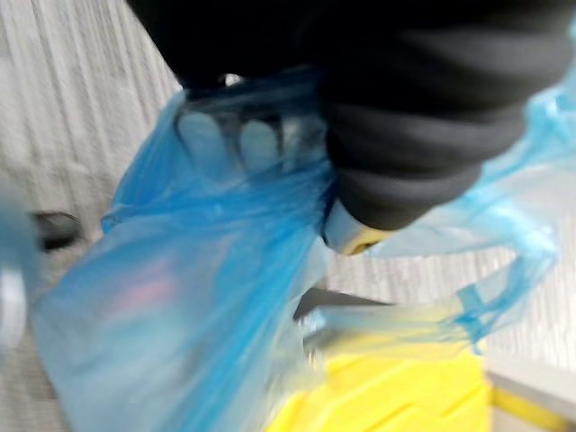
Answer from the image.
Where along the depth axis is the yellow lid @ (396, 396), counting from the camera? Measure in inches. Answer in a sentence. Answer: Relative to the camera, the yellow lid @ (396, 396) sits at a depth of 10.1 in.
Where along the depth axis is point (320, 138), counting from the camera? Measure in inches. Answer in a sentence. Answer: Relative to the camera, point (320, 138) sits at a depth of 3.3 in.
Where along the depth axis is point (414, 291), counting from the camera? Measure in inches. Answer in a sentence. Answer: Relative to the camera, point (414, 291) sits at a depth of 39.7 in.
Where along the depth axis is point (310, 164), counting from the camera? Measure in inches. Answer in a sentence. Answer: Relative to the camera, point (310, 164) sits at a depth of 3.6 in.
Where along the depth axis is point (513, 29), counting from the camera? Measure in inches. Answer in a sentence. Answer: Relative to the camera, point (513, 29) sits at a depth of 1.6 in.
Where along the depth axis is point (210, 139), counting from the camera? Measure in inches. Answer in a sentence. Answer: Relative to the camera, point (210, 139) sits at a depth of 3.8 in.
